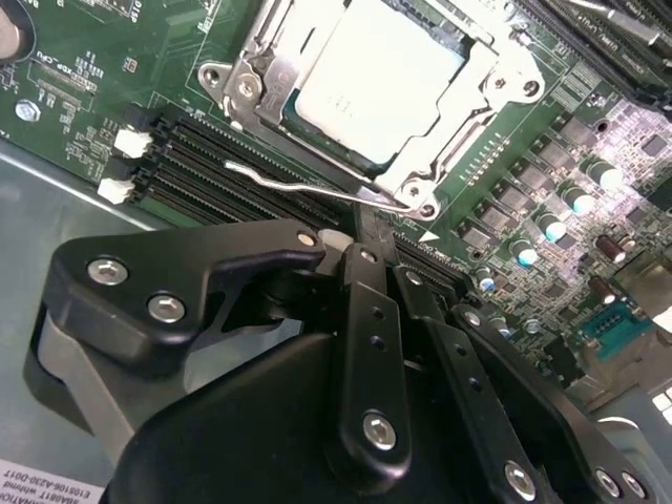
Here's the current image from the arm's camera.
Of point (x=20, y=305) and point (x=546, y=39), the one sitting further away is point (x=20, y=305).
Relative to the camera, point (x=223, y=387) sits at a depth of 3 inches.
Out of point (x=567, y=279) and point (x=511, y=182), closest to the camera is point (x=511, y=182).
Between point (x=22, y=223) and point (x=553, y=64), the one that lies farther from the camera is point (x=22, y=223).
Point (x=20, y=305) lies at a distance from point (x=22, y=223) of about 2 inches.
